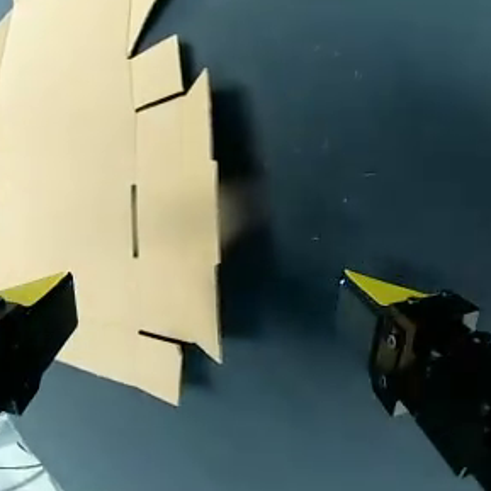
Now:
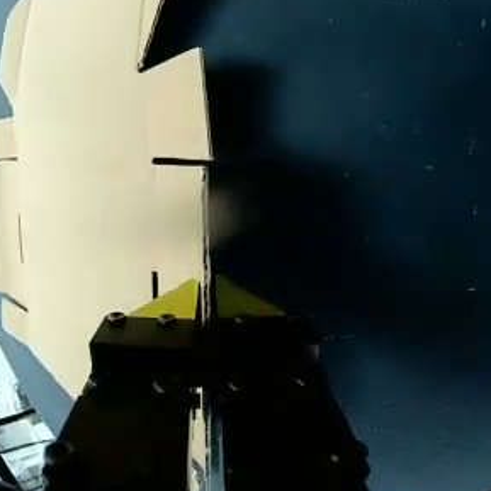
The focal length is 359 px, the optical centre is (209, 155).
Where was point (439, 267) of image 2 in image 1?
[289, 222]
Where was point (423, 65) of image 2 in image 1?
[305, 97]
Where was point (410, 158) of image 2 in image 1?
[282, 151]
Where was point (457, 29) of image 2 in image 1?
[334, 79]
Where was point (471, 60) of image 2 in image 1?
[337, 99]
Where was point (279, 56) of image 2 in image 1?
[219, 72]
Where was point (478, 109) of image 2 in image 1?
[333, 130]
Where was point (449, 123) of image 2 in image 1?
[312, 134]
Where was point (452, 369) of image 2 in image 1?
[294, 299]
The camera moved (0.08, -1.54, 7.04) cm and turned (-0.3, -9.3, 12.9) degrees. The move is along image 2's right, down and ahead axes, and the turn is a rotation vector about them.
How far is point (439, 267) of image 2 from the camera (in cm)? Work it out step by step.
Same point in image 1: (289, 222)
Lens distortion: too large to triangulate
Depth: about 9.1 cm
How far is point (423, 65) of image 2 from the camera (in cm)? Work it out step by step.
Same point in image 1: (305, 97)
Lens distortion: too large to triangulate
Depth: about 9.6 cm
